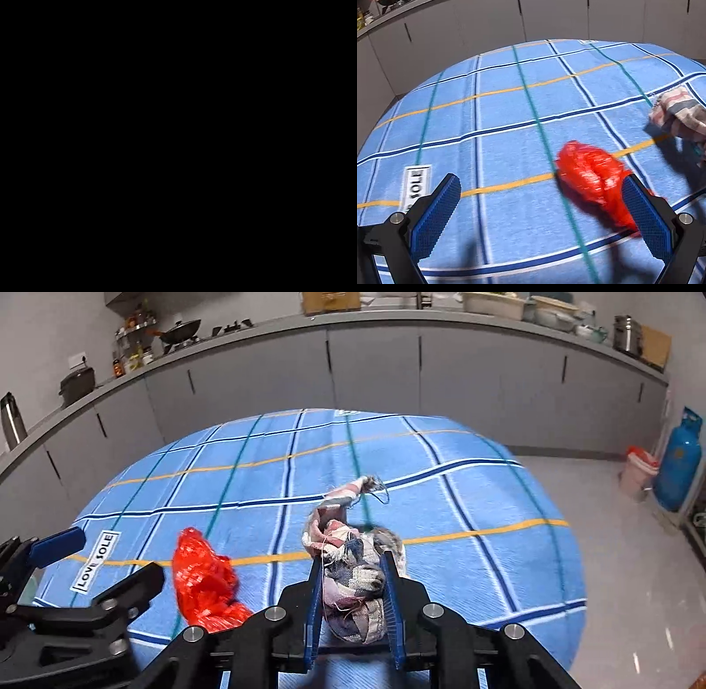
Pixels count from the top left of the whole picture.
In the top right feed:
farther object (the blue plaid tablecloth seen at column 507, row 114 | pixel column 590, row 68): pixel column 590, row 68
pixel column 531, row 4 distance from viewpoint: 1030 mm
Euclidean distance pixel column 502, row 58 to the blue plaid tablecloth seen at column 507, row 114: 165 mm
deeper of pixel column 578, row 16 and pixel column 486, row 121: pixel column 578, row 16
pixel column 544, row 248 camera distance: 148 mm
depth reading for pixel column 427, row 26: 1092 mm
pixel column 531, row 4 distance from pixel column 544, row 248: 1268 mm
